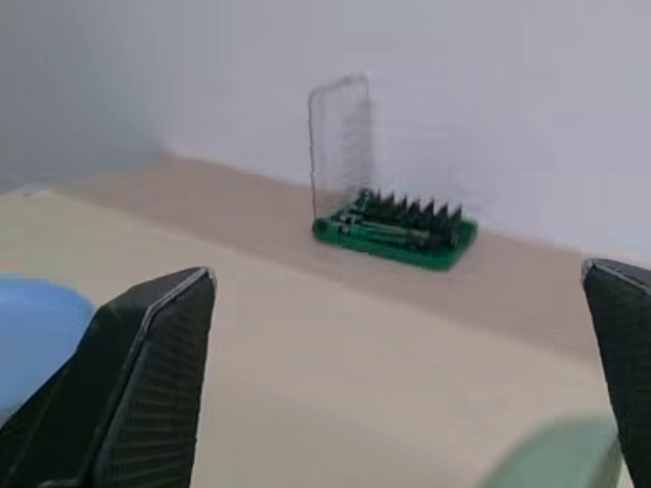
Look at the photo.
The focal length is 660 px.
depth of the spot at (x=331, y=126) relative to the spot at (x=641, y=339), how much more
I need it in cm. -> 64.2 cm
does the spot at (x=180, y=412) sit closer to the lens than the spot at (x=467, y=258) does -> yes
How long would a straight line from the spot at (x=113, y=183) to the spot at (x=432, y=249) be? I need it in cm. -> 44.8 cm
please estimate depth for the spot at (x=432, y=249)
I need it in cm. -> 65.9 cm
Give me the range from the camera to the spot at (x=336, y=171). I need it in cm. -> 75.3 cm
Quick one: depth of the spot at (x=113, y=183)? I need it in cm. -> 87.1 cm
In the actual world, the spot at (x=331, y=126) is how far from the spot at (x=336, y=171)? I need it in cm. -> 5.4 cm
